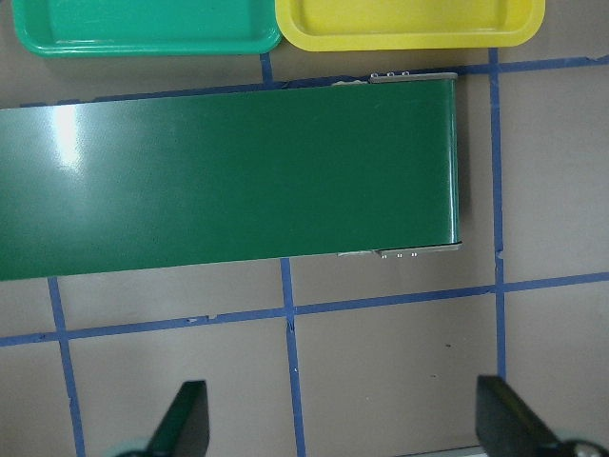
Work out whether the spot at (134, 231) or the spot at (538, 288) is the more distant one.
a) the spot at (134, 231)
b) the spot at (538, 288)
b
Could you estimate how far the spot at (237, 268) is from the camera?
a) 478 mm
b) 305 mm
a
Work out whether the spot at (279, 126) or the spot at (346, 434) is the more distant one.
a) the spot at (346, 434)
b) the spot at (279, 126)
a
Distance between the spot at (538, 288) and the spot at (237, 268) please
a) 340 mm
b) 747 mm
a
Could you check if the spot at (261, 40) is closer to the camera than 200 mm?
a) Yes
b) No
b
Distance between the spot at (346, 434) and the spot at (442, 135) please
a) 1147 mm
b) 634 mm
c) 194 mm
d) 351 mm
d
Work out how far the spot at (442, 135) is from the camera's viewpoint.
a) 1516 mm
b) 781 mm
c) 403 mm
c
